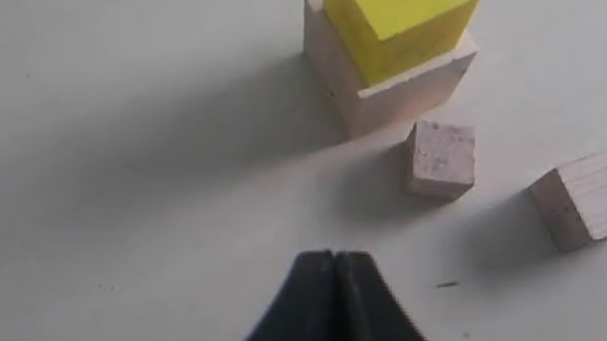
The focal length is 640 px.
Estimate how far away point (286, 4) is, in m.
0.478
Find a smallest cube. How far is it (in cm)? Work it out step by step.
Location: (438, 150)
Endpoints: (440, 123), (440, 197)
Apparent size = 197 - 123 = 74 px
Physical size ≈ 5.0 cm
Depth = focal length · physical size / apparent size = 640 · 5.0 / 74 = 43.2 cm
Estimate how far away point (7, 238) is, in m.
0.413
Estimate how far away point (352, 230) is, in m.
0.426
